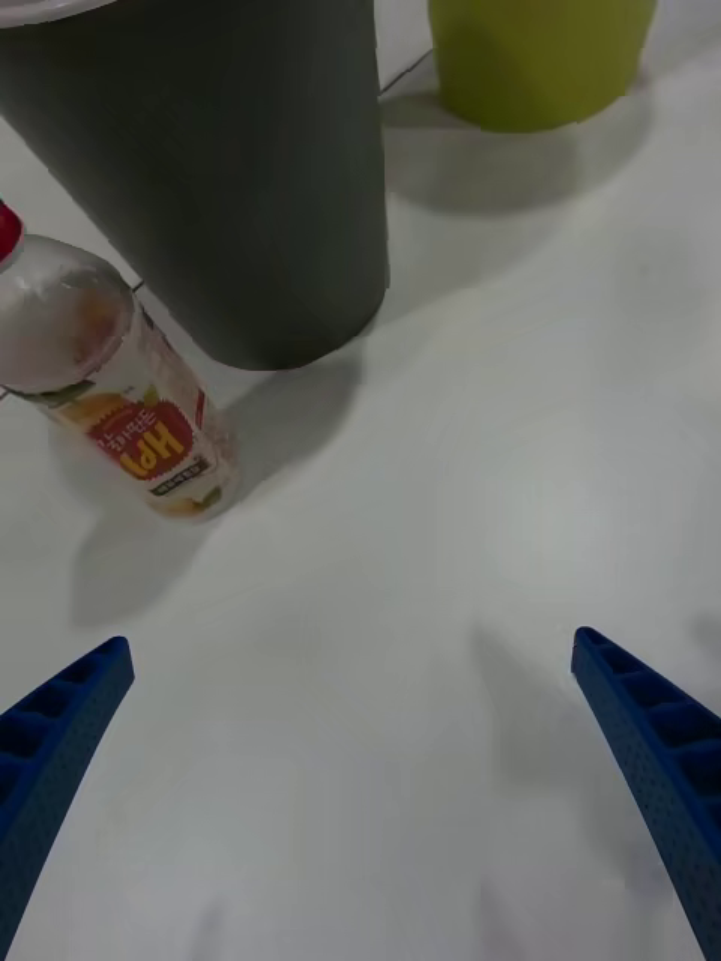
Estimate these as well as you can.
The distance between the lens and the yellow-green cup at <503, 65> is 16.5 in.
